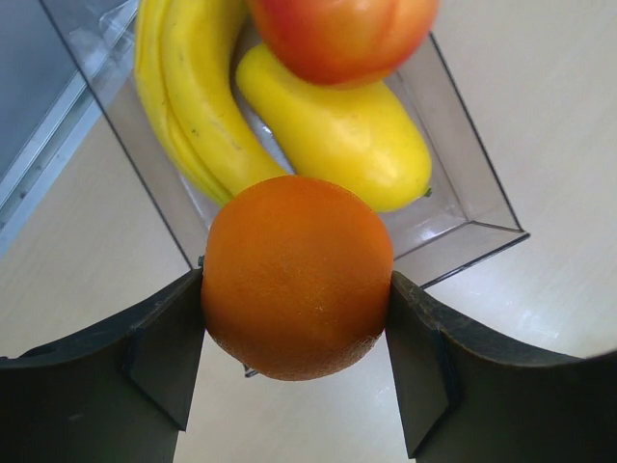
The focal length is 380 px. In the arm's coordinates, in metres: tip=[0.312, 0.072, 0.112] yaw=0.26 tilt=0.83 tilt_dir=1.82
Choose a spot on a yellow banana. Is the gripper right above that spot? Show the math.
Yellow banana: pixel (188, 96)
Spot straight below the gripper: (296, 278)
Offset right in the image ≈ -0.049 m
Offset up in the image ≈ 0.079 m
Image right, in the arm's axes = (cos(yaw), sin(yaw)) = (cos(0.26), sin(0.26)) = (0.966, 0.257)
Image up, in the arm's axes = (-sin(yaw), cos(yaw)) = (-0.257, 0.966)
Move = offset right * image right + offset up * image up = -0.049 * (0.966, 0.257) + 0.079 * (-0.257, 0.966) = (-0.068, 0.064) m
Goal = tip + move = (0.312, 0.072) + (-0.068, 0.064) = (0.244, 0.136) m
Distance to move = sqrt((-0.068)^2 + 0.064^2) = 0.093 m
Lined up (within 0.02 m)? 0.093 >= 0.02, so no
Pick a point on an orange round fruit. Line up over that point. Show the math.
Orange round fruit: pixel (297, 275)
Spot straight below the gripper: (296, 278)
Offset right in the image ≈ 0.001 m
Offset up in the image ≈ 0.008 m
Image right, in the arm's axes = (cos(yaw), sin(yaw)) = (cos(0.26), sin(0.26)) = (0.966, 0.257)
Image up, in the arm's axes = (-sin(yaw), cos(yaw)) = (-0.257, 0.966)
Move = offset right * image right + offset up * image up = 0.001 * (0.966, 0.257) + 0.008 * (-0.257, 0.966) = (-0.001, 0.008) m
Goal = tip + move = (0.312, 0.072) + (-0.001, 0.008) = (0.311, 0.080) m
Distance to move = sqrt((-0.001)^2 + 0.008^2) = 0.008 m
Lined up before the move (within 0.02 m)? 0.008 < 0.02, so yes
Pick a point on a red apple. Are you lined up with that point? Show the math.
Red apple: pixel (337, 34)
Spot straight below the gripper: (296, 278)
Offset right in the image ≈ 0.016 m
Offset up in the image ≈ 0.090 m
Image right, in the arm's axes = (cos(yaw), sin(yaw)) = (cos(0.26), sin(0.26)) = (0.966, 0.257)
Image up, in the arm's axes = (-sin(yaw), cos(yaw)) = (-0.257, 0.966)
Move = offset right * image right + offset up * image up = 0.016 * (0.966, 0.257) + 0.090 * (-0.257, 0.966) = (-0.008, 0.091) m
Goal = tip + move = (0.312, 0.072) + (-0.008, 0.091) = (0.304, 0.163) m
Distance to move = sqrt((-0.008)^2 + 0.091^2) = 0.091 m
Lined up (within 0.02 m)? 0.091 >= 0.02, so no
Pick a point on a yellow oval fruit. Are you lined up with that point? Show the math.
Yellow oval fruit: pixel (337, 135)
Spot straight below the gripper: (296, 278)
Offset right in the image ≈ 0.020 m
Offset up in the image ≈ 0.064 m
Image right, in the arm's axes = (cos(yaw), sin(yaw)) = (cos(0.26), sin(0.26)) = (0.966, 0.257)
Image up, in the arm's axes = (-sin(yaw), cos(yaw)) = (-0.257, 0.966)
Move = offset right * image right + offset up * image up = 0.020 * (0.966, 0.257) + 0.064 * (-0.257, 0.966) = (0.003, 0.067) m
Goal = tip + move = (0.312, 0.072) + (0.003, 0.067) = (0.315, 0.139) m
Distance to move = sqrt(0.003^2 + 0.067^2) = 0.067 m
Lined up (within 0.02 m)? 0.067 >= 0.02, so no
